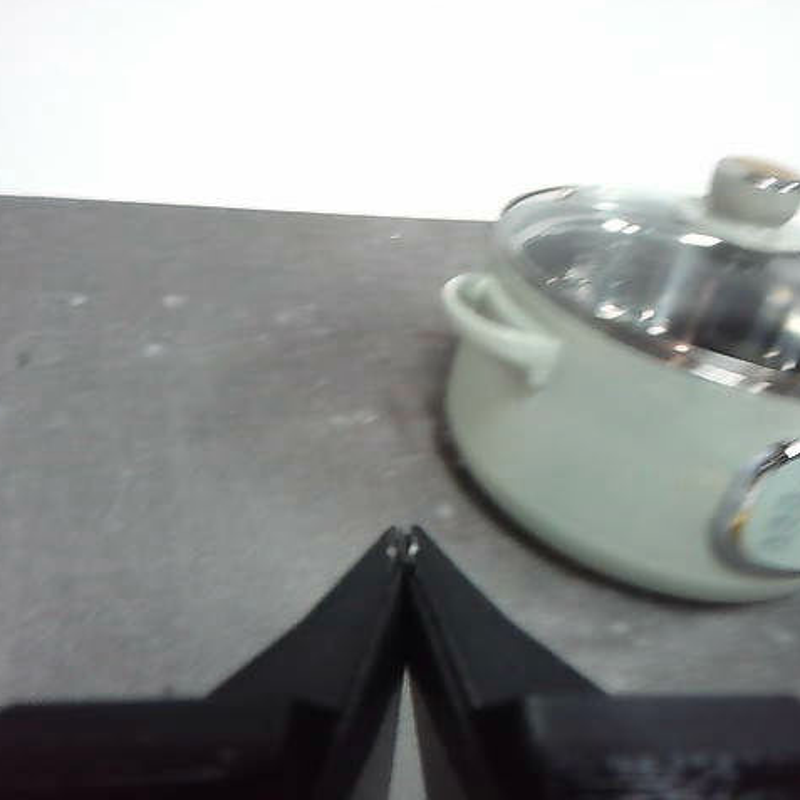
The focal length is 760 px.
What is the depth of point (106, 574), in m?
0.347
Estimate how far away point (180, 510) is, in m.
0.387
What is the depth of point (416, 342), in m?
0.577
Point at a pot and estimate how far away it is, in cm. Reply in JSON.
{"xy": [686, 389], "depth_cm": 31.6}
